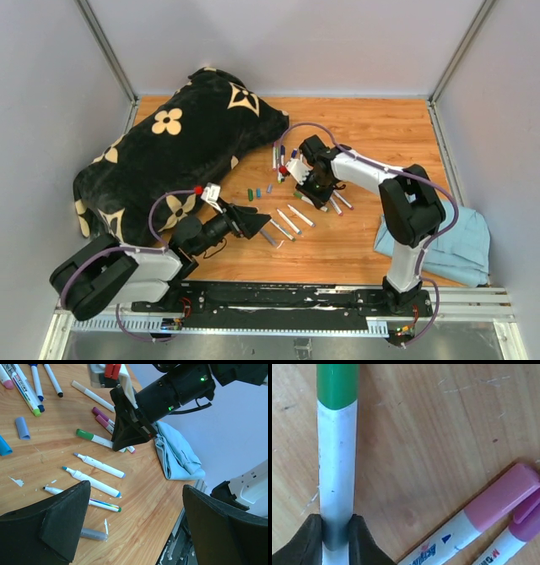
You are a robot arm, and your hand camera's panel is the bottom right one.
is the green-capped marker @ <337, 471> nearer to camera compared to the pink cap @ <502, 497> yes
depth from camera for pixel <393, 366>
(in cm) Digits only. 11.9
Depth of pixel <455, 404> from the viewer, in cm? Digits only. 12.9
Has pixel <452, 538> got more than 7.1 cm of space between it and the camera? yes
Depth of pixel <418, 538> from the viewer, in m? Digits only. 0.166
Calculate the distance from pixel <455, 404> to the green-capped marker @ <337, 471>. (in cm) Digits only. 4.8
